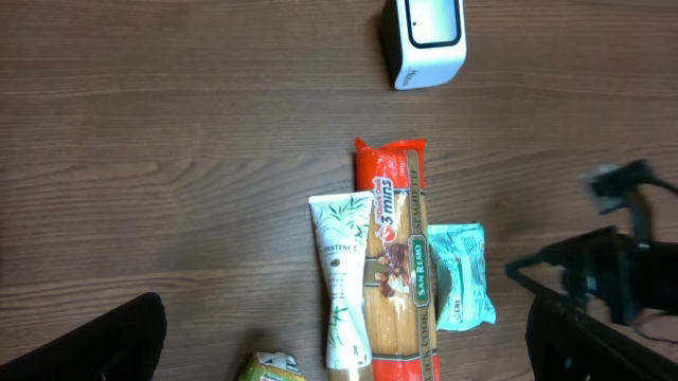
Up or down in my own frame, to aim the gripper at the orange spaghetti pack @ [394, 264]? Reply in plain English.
The gripper should go down.

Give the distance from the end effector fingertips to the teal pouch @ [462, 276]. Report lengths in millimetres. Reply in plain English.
Looks like 345 millimeters.

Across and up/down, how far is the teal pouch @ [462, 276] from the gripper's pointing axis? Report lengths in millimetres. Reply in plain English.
To line the gripper up with the teal pouch @ [462, 276] in its own frame, it should move 143 millimeters to the right and 195 millimeters down.

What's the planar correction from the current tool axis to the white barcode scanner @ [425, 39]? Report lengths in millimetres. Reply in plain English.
The gripper should go 103 millimeters to the right and 55 millimeters up.

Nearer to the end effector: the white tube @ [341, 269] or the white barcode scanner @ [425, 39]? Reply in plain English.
Pretty sure it's the white tube.

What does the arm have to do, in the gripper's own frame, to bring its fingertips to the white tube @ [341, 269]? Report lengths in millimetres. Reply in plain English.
In the end effector's own frame, reaching the white tube @ [341, 269] takes a move of 2 millimeters to the right, 158 millimeters down and 214 millimeters forward.

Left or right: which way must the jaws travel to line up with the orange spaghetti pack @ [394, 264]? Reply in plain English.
That's right.

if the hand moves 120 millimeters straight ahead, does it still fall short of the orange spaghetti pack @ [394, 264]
yes

